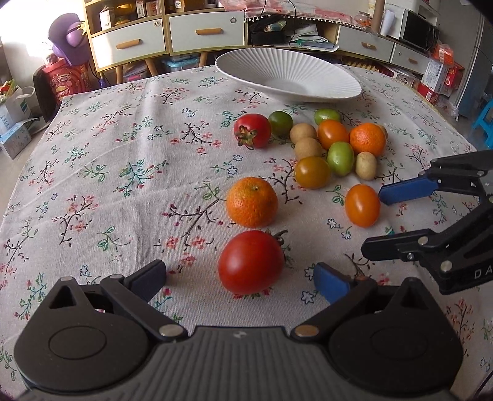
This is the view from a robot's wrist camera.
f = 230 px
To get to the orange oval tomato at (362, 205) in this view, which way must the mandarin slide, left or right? Right
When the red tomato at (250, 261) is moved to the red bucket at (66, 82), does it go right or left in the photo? Left
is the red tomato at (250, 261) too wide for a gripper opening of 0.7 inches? Yep
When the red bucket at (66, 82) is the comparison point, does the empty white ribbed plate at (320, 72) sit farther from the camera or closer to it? Closer
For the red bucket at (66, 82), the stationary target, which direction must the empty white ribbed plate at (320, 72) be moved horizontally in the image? Left
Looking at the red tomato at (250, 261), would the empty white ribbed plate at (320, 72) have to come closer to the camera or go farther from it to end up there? Closer
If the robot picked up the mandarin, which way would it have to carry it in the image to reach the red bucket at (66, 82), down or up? Up
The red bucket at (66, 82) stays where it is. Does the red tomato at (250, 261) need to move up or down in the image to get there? Up
